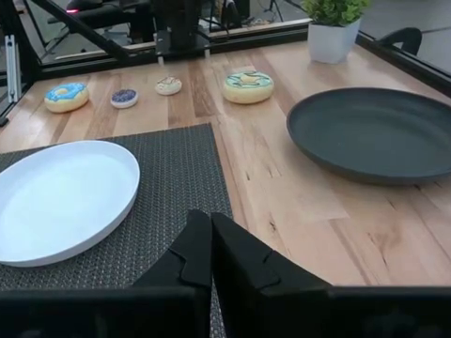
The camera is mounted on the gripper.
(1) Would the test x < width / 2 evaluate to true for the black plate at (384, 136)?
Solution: no
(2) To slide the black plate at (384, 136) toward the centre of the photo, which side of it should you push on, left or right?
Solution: right
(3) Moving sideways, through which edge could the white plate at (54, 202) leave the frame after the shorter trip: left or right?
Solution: left
